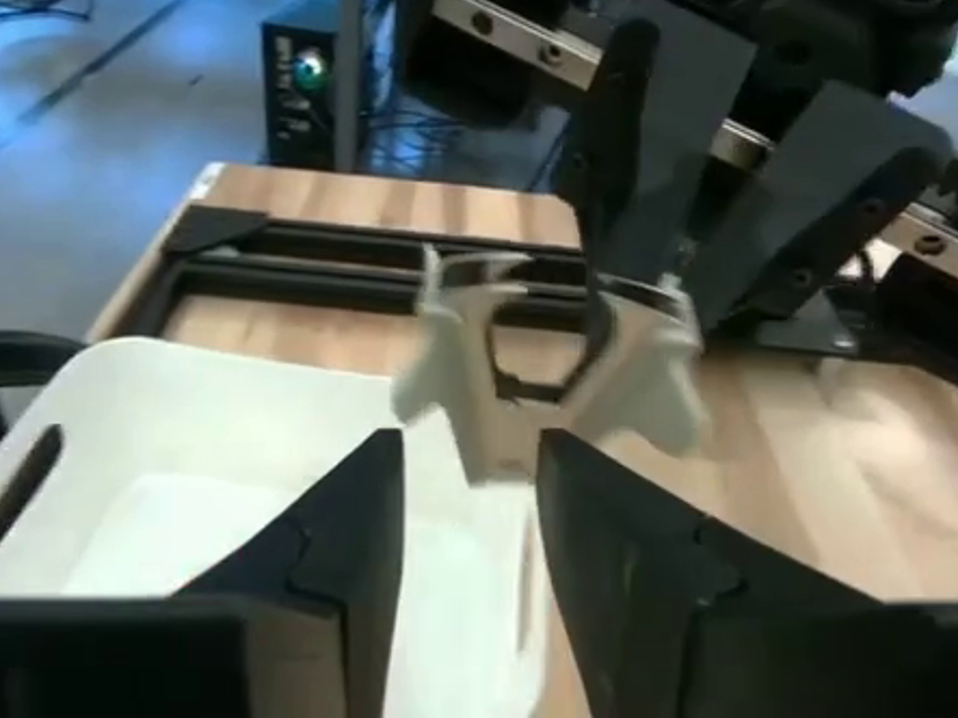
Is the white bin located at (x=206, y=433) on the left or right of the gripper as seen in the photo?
Left.
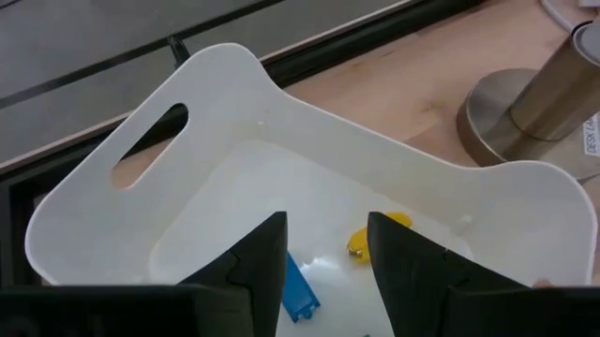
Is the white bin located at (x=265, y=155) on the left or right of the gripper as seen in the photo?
Left.
